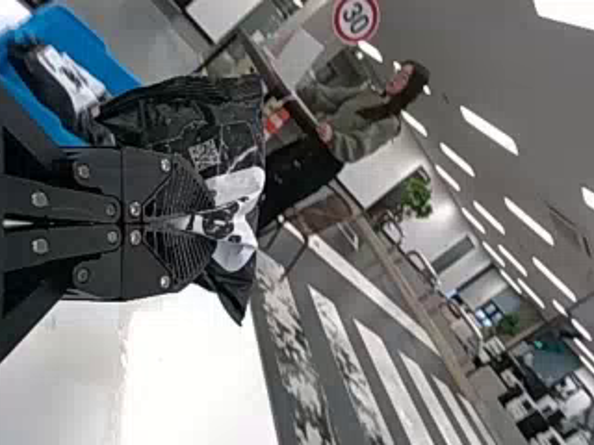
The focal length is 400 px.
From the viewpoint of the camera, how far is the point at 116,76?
660 millimetres

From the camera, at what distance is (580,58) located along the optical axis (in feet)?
8.901

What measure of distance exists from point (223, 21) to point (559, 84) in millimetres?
5220

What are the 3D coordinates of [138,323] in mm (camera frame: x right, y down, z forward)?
(-155, 100, 416)

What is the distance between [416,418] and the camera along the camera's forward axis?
3.324 m

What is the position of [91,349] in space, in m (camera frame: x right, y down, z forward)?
(-0.169, 0.106, 0.353)

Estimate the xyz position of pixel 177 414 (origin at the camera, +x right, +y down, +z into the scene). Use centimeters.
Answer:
(-10.7, 17.4, 37.5)

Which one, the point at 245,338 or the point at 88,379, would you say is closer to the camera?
the point at 88,379

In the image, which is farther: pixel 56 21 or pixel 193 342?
pixel 56 21

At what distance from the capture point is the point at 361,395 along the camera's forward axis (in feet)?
8.953

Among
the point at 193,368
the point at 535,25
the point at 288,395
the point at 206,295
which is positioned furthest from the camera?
the point at 535,25

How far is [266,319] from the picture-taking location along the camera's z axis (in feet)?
7.907

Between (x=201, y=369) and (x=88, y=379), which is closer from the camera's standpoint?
(x=88, y=379)

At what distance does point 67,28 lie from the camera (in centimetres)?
59.5

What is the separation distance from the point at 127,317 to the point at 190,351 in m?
0.080

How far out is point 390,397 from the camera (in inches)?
123.67

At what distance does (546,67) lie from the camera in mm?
3108

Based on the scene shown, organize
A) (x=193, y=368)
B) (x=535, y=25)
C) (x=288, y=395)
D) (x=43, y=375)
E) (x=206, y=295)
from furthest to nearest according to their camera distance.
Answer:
(x=535, y=25) > (x=288, y=395) > (x=206, y=295) > (x=193, y=368) > (x=43, y=375)

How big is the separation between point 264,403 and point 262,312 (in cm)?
198.5

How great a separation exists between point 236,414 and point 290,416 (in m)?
1.653

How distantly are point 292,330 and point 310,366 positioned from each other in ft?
0.821

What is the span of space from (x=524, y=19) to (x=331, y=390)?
311.7 cm

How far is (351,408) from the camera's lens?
248.2 cm
